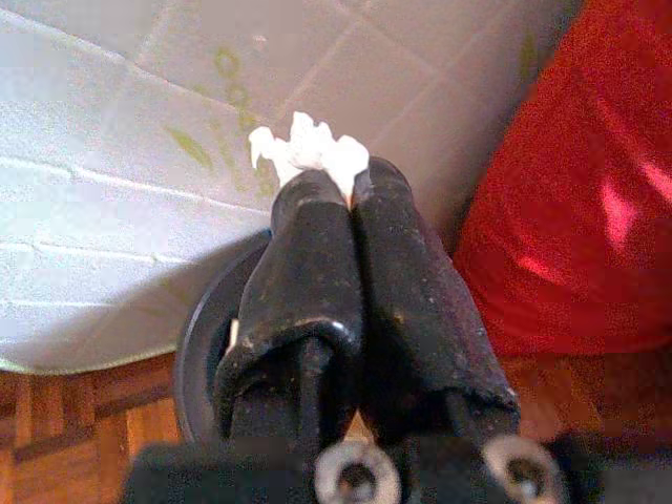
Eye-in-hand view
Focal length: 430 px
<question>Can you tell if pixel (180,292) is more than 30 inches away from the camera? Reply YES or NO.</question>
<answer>NO</answer>
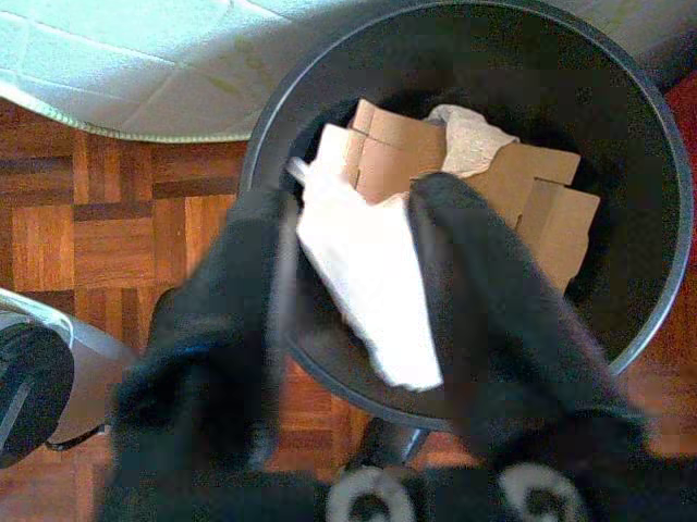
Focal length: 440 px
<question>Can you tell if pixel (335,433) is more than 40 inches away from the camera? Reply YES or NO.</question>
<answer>NO</answer>
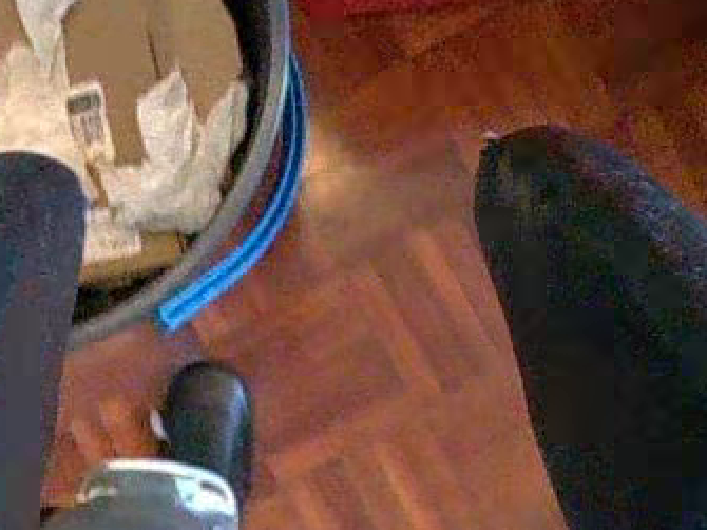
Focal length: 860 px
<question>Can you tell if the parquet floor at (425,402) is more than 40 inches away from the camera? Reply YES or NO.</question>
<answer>NO</answer>
